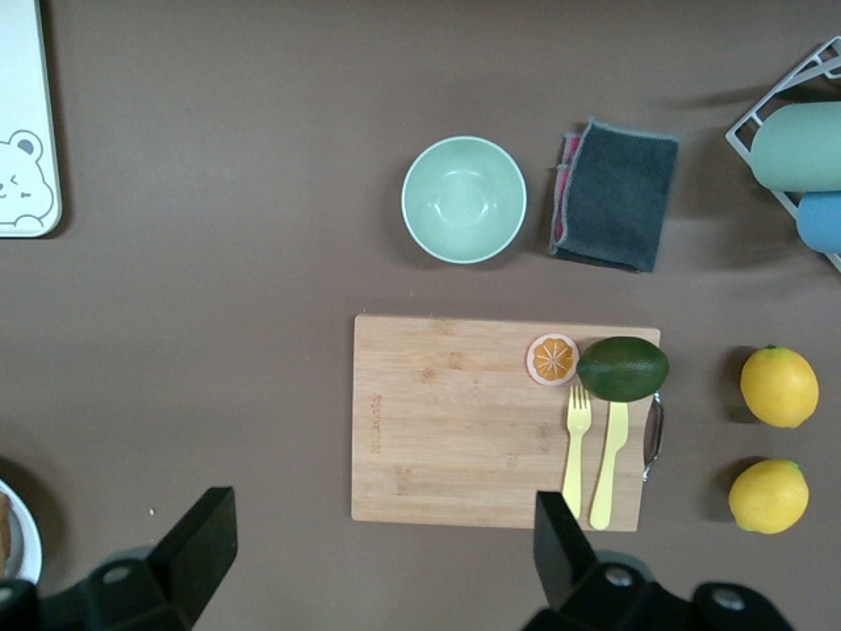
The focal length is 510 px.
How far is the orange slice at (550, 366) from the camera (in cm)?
55.0
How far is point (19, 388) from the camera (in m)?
0.583
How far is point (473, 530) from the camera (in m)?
0.595
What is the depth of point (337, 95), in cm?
53.2
